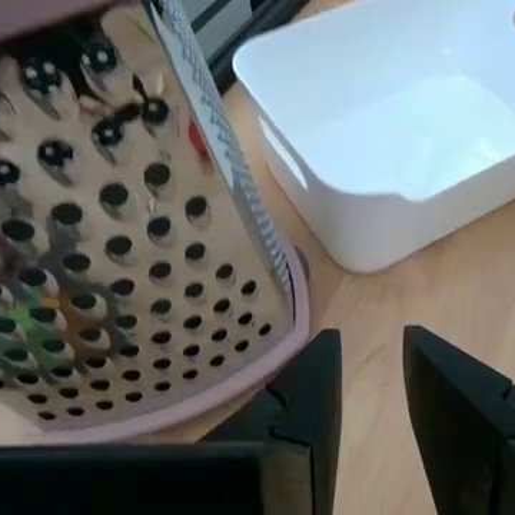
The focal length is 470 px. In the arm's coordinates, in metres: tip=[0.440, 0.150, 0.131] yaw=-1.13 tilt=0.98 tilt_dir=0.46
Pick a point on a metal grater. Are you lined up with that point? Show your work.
Metal grater: pixel (50, 228)
Going straight down, the gripper lands at: (357, 467)
Offset right in the image ~ -0.082 m
Offset up in the image ~ 0.029 m
Image right, in the arm's axes = (cos(yaw), sin(yaw)) = (cos(-1.13), sin(-1.13)) = (0.427, -0.904)
Image up, in the arm's axes = (-sin(yaw), cos(yaw)) = (0.904, 0.427)
Move = offset right * image right + offset up * image up = -0.082 * (0.427, -0.904) + 0.029 * (0.904, 0.427) = (-0.009, 0.087) m
Goal = tip + move = (0.440, 0.150) + (-0.009, 0.087) = (0.431, 0.237) m
Length of the move = sqrt((-0.009)**2 + 0.087**2) = 0.087 m
Lined up (within 0.02 m)? 0.087 >= 0.02, so no
